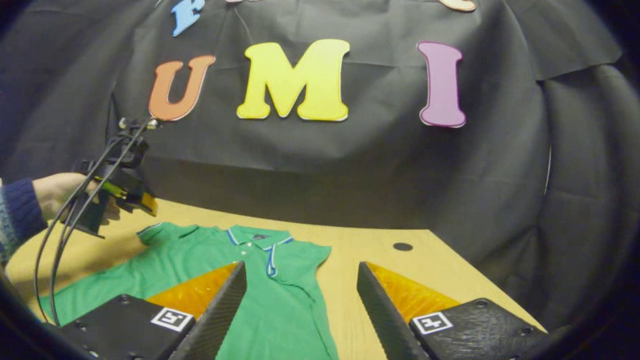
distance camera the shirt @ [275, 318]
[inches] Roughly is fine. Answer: 11
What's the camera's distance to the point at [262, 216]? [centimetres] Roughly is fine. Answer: 72
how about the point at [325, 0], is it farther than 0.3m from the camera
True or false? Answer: True
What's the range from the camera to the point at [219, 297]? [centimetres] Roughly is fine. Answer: 10
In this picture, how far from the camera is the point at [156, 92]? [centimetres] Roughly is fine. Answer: 70
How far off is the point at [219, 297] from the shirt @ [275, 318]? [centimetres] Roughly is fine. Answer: 24
